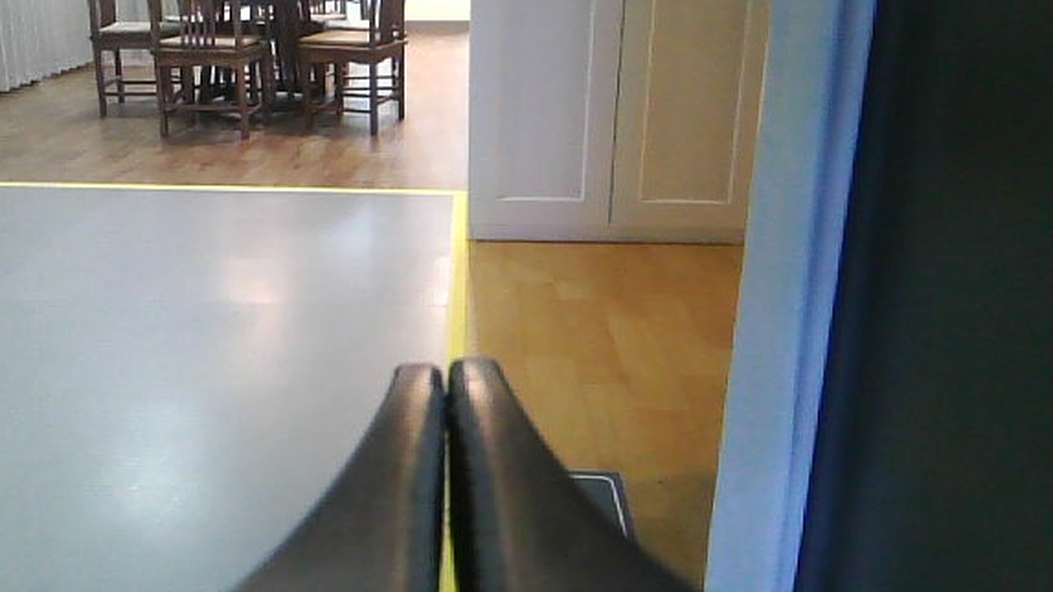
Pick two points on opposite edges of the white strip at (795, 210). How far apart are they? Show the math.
Actual span ≈ 10.2 cm
Opposite edges: (750, 205), (845, 217)
Span in the image = √((845 − 750)² + (217 − 205)²) = 96 px
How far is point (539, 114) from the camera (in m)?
2.854
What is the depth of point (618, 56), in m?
2.791
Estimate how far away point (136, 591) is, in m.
1.475
